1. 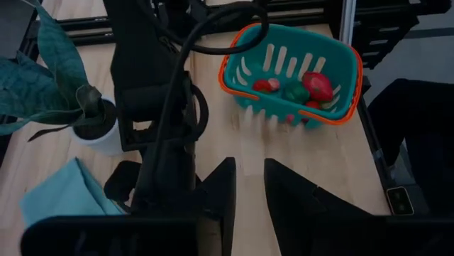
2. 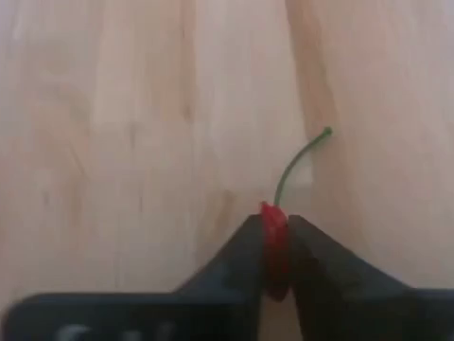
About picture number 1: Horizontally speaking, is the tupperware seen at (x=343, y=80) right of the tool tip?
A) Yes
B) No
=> A
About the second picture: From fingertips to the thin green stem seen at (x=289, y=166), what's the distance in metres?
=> 0.026 m
